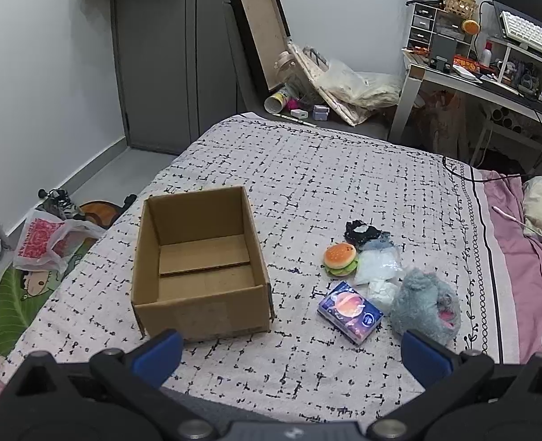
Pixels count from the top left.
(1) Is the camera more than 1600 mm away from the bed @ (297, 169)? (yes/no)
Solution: no
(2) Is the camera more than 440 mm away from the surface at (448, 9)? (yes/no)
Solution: yes
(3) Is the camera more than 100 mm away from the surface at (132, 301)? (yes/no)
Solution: yes
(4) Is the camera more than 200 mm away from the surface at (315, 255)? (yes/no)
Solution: yes
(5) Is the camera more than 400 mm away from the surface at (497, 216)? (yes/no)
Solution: yes
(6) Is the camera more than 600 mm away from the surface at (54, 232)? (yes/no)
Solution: yes
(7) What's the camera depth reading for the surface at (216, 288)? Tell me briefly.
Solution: 470 mm, roughly.
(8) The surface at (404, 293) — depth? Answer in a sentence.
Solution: The camera is 384 mm from the surface at (404, 293).
